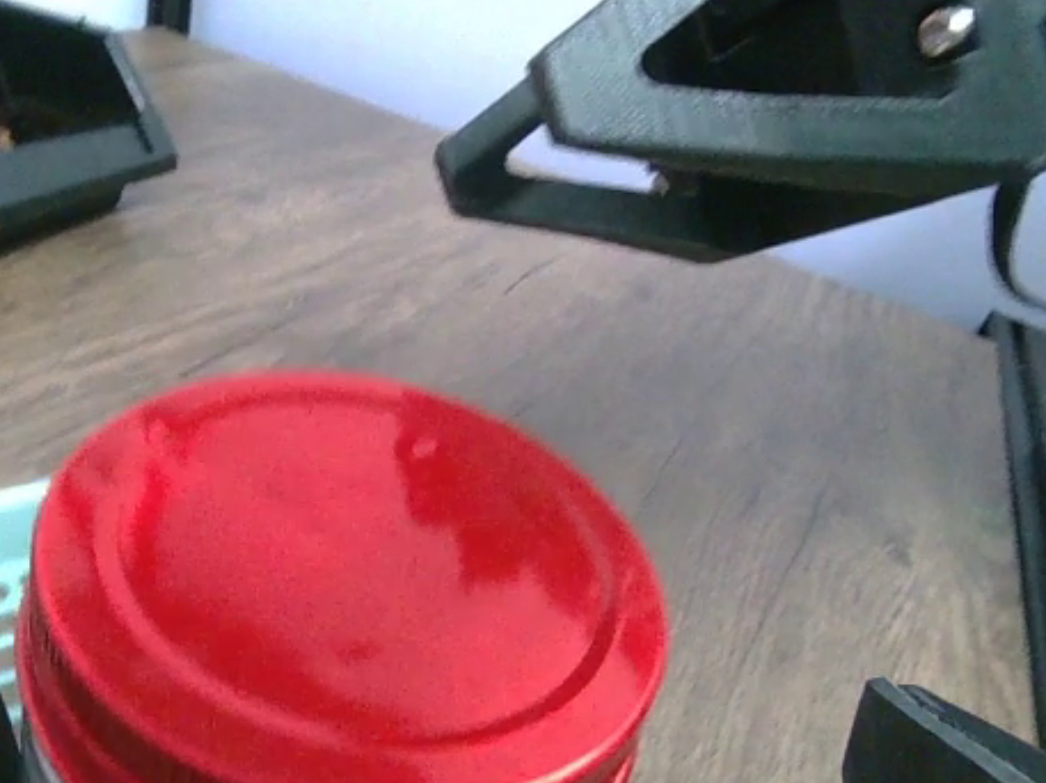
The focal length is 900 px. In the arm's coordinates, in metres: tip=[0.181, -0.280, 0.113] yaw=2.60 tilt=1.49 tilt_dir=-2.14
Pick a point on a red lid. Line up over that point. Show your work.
Red lid: at (342, 637)
Going straight down, the gripper lands at: (431, 744)
Error right in the image ≈ -0.013 m
Error up in the image ≈ -0.006 m (as if seen from straight overhead; perspective puts the point's pixel above the landing spot)
Image right, in the arm's axes = (cos(yaw), sin(yaw)) = (cos(2.60), sin(2.60)) = (-0.857, 0.516)
Image up, in the arm's axes = (-sin(yaw), cos(yaw)) = (-0.516, -0.857)
Move = error right * image right + error up * image up = -0.013 * (-0.857, 0.516) + (-0.006) * (-0.516, -0.857) = (0.014, -0.002) m
Goal = tip + move = (0.181, -0.280) + (0.014, -0.002) = (0.195, -0.282) m
Distance to move = sqrt(0.014^2 + (-0.002)^2) = 0.014 m
Already lined up (within 0.02 m)? 0.014 < 0.02, so yes
